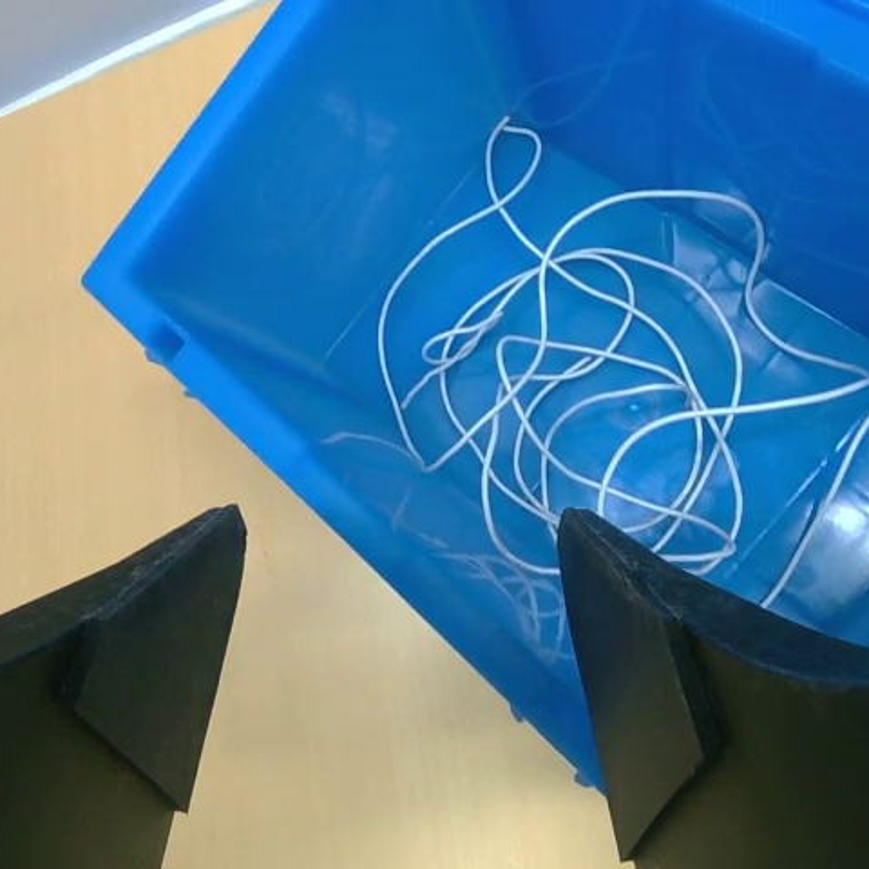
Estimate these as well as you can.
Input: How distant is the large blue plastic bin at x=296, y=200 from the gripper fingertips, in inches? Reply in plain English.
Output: The large blue plastic bin at x=296, y=200 sits 4.8 inches from the gripper's fingertips.
